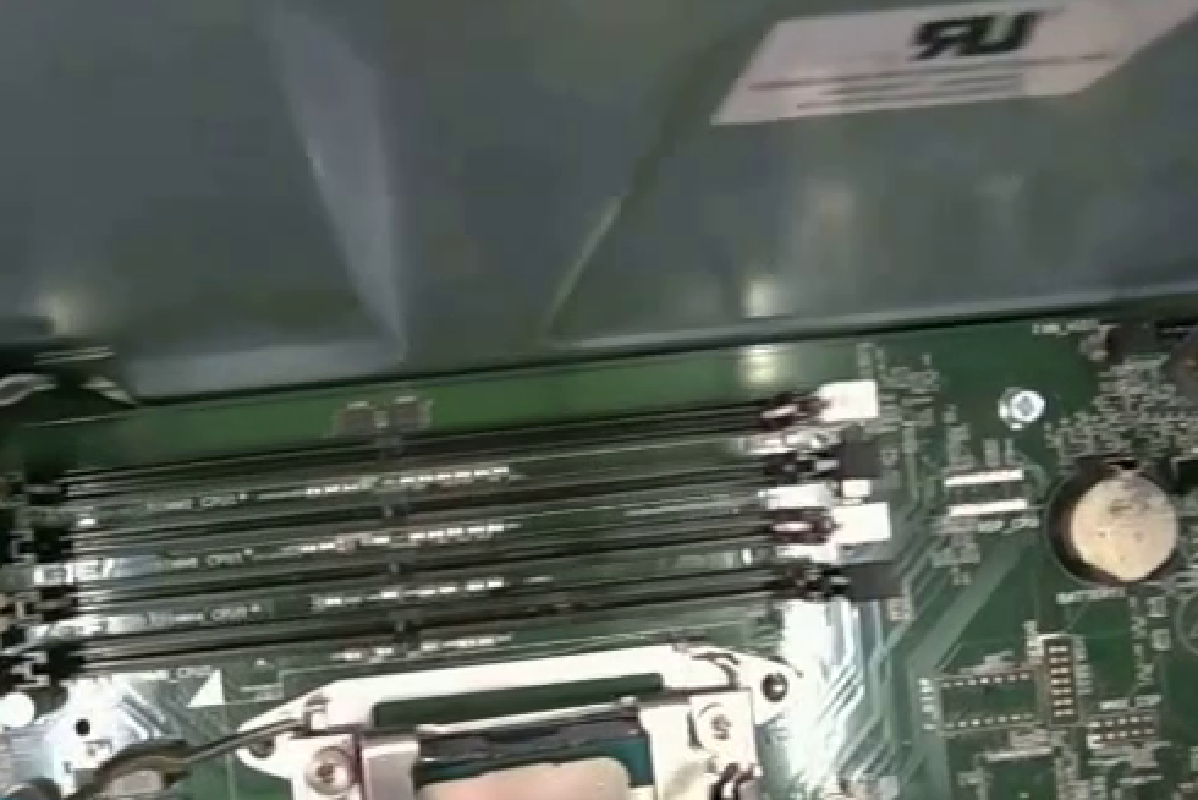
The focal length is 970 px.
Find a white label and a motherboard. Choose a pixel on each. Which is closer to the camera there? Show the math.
White label: pixel (993, 50), depth: about 6.9 cm
Motherboard: pixel (28, 791), depth: about 17.5 cm
Compare the depths: 6.9 < 17.5
Closer: white label
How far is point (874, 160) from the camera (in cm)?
9.0
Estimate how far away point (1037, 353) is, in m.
0.182
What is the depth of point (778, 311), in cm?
16.3
